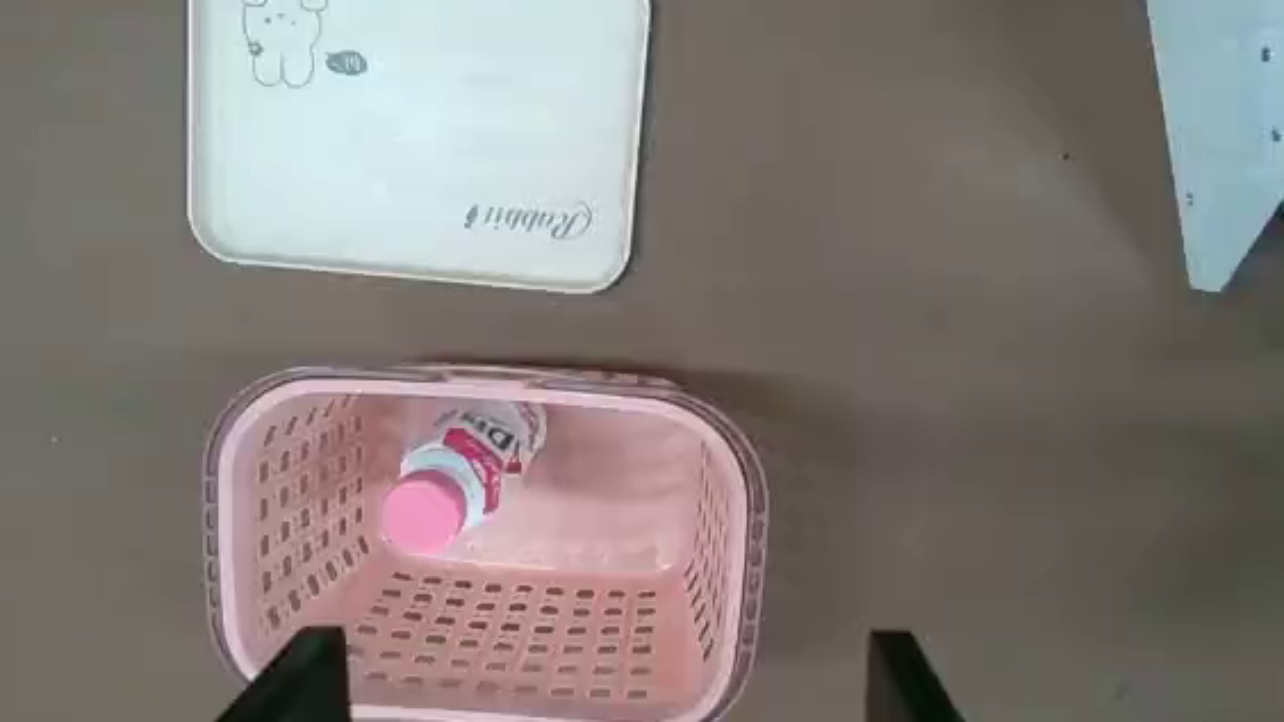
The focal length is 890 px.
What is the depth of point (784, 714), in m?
0.666
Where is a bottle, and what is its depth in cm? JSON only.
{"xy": [456, 474], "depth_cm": 45.3}
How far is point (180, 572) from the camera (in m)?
0.661
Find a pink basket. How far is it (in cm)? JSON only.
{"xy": [597, 606], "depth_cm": 61.8}
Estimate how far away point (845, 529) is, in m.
0.641
